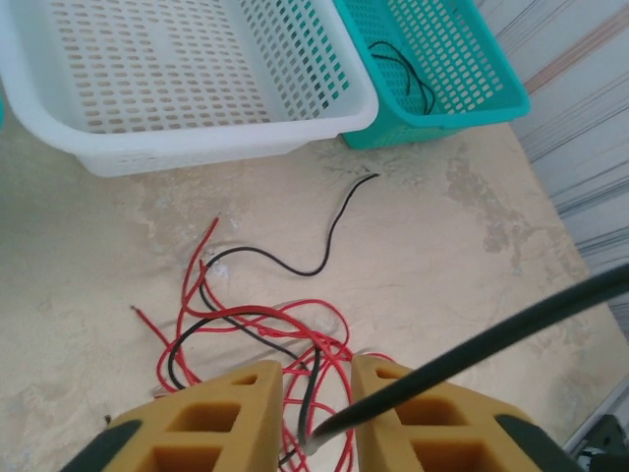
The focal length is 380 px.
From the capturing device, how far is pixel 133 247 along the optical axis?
0.298m

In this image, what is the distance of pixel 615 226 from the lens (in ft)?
2.039

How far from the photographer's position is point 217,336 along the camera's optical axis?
11.94 inches

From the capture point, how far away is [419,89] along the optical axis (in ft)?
1.831

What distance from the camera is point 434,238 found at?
46.3 centimetres

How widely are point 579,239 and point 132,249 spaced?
0.715 meters

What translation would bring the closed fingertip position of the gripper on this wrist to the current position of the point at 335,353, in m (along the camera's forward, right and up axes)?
(0.245, 0.021, -0.072)

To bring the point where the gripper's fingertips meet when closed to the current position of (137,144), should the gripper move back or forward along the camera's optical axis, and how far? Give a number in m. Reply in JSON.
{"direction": "forward", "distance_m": 0.124}

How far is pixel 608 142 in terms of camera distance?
1.993 ft

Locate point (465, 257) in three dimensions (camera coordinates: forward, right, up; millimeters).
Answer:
(477, 193, -29)

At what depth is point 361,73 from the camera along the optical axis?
33.9cm

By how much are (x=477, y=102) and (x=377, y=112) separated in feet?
0.874

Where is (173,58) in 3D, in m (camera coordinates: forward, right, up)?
(0.373, -0.135, 0.172)

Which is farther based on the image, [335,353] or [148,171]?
[335,353]

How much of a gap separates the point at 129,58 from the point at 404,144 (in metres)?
0.331

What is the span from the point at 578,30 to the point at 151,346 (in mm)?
760

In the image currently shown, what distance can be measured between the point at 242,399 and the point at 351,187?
0.374 metres

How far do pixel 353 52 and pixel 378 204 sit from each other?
0.166 metres

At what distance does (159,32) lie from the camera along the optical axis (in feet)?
1.237

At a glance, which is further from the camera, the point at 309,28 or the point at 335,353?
the point at 309,28

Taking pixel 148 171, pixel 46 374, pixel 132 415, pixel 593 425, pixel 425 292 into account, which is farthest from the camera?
pixel 593 425

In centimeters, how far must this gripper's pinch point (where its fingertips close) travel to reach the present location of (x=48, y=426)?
23.3

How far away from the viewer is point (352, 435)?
0.321 m

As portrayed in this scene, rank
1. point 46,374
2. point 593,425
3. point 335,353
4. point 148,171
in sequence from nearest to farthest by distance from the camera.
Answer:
point 46,374, point 148,171, point 335,353, point 593,425

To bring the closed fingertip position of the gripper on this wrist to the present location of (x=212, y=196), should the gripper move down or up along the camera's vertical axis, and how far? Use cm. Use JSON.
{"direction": "up", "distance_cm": 6.8}

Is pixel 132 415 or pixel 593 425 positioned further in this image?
pixel 593 425

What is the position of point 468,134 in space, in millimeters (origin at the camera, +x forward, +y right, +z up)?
(584, 242, 152)
